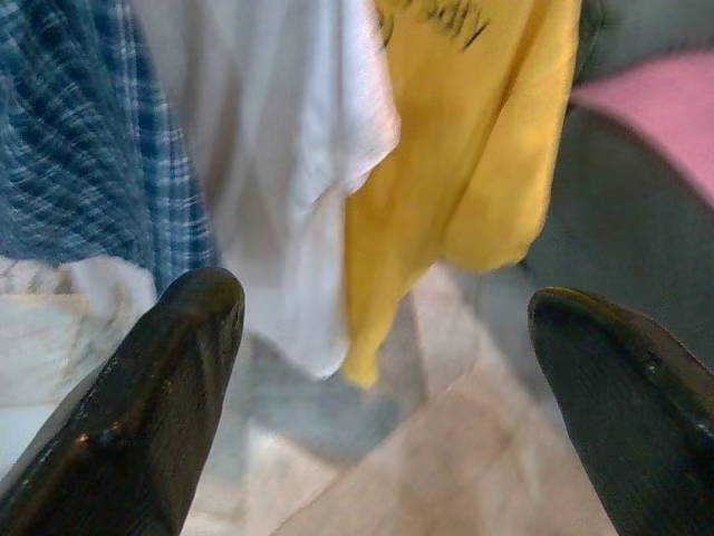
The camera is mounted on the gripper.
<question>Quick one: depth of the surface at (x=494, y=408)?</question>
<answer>0.765 m</answer>
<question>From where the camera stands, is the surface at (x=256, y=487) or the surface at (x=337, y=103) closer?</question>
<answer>The surface at (x=337, y=103)</answer>
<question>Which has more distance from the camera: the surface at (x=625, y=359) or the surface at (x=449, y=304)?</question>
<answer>The surface at (x=449, y=304)</answer>
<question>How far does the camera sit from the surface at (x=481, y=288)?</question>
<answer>0.888 m</answer>
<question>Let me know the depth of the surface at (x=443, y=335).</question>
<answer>0.825 m</answer>
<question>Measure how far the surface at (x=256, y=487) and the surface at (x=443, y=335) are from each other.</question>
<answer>0.401 m</answer>
